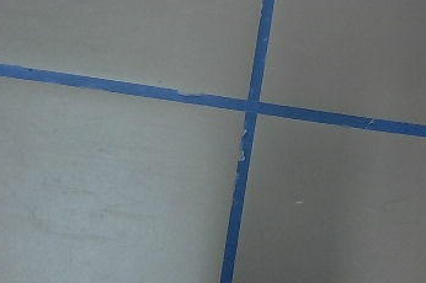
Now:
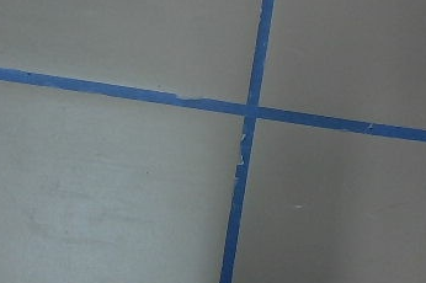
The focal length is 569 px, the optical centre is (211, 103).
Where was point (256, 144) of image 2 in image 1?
[257, 140]
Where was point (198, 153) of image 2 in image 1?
[199, 148]
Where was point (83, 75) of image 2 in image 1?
[84, 71]
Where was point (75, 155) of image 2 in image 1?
[76, 151]
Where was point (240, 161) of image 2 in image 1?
[241, 157]
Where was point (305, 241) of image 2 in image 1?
[307, 237]
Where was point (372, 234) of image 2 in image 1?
[373, 230]
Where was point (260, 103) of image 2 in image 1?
[261, 99]
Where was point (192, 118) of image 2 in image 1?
[193, 114]
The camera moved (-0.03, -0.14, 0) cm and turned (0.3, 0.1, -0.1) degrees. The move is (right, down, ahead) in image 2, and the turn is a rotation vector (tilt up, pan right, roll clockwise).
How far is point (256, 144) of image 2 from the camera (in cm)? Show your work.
Match in image 1: (257, 140)
Lens distortion: small
Corrected for the turn = (257, 140) rotated by (-0.3, -0.1, 0.1) degrees = (256, 143)
Shift in y = 143 - 144 = -1 px, too small to triangulate
Depth: about 48.2 cm
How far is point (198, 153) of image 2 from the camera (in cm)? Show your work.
Match in image 1: (199, 148)
Lens distortion: small
Corrected for the turn = (199, 148) rotated by (-0.3, -0.1, 0.1) degrees = (198, 151)
Shift in y = 151 - 153 = -2 px, too small to triangulate
Depth: about 48.2 cm
